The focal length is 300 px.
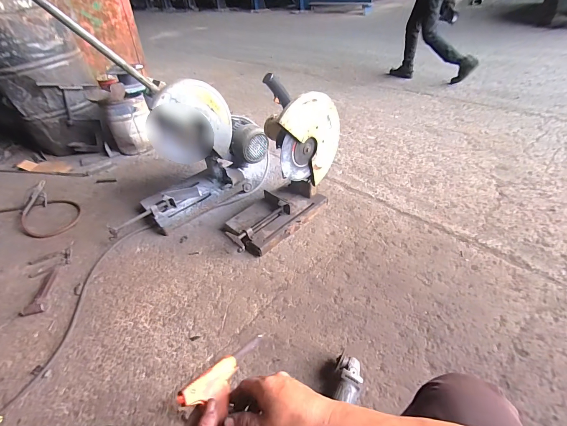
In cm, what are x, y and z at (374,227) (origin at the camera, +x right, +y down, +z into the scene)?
(40.2, 6.6, 132.1)

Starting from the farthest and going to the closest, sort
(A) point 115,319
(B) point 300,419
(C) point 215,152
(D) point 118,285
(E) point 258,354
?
(C) point 215,152 → (D) point 118,285 → (A) point 115,319 → (E) point 258,354 → (B) point 300,419

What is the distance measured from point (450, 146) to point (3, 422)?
7.636ft

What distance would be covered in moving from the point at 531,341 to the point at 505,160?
114.6 centimetres

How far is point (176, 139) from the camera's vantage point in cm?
134.3

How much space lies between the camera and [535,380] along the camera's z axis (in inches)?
32.26

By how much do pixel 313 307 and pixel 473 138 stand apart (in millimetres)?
1620

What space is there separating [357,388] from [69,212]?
1638mm

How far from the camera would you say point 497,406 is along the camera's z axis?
37.4cm

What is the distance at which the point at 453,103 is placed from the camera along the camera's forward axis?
242.2 centimetres

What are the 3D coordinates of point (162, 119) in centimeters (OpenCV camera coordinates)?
(-51.7, -39.8, 127.5)

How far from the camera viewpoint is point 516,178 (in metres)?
1.540

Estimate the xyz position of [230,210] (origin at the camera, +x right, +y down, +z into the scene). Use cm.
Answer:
(-27.5, -1.2, 154.9)

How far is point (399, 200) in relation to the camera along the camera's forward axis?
1.443 meters

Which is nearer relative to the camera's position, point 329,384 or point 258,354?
point 329,384

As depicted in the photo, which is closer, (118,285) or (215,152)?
(118,285)

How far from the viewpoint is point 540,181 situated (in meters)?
1.505

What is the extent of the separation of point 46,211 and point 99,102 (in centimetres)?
76.6

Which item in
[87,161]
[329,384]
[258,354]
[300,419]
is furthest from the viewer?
[87,161]

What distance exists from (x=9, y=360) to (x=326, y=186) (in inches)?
56.50

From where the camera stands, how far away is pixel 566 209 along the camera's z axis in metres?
1.309

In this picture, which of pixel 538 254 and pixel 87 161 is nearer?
pixel 538 254

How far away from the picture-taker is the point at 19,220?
1572mm
